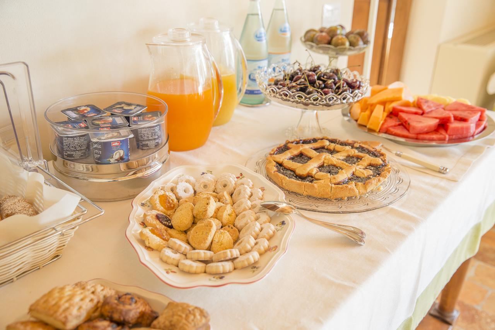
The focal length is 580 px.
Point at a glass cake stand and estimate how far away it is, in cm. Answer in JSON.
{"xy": [342, 205], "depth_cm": 111.8}
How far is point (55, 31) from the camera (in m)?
1.20
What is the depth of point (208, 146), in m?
1.38
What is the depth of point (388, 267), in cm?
98.1
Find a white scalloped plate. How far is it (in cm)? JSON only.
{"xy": [206, 278], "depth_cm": 87.5}
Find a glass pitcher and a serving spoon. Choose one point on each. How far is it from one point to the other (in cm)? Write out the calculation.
Glass pitcher: at (185, 86), depth ≈ 127.2 cm
Serving spoon: at (331, 226), depth ≈ 102.6 cm
Difference across the image ≈ 39.8 cm
Depth difference = 127.2 - 102.6 = 24.6 cm
Total distance = √(difference across the image² + depth difference²) = √(39.8² + 24.6²) = 46.8 cm
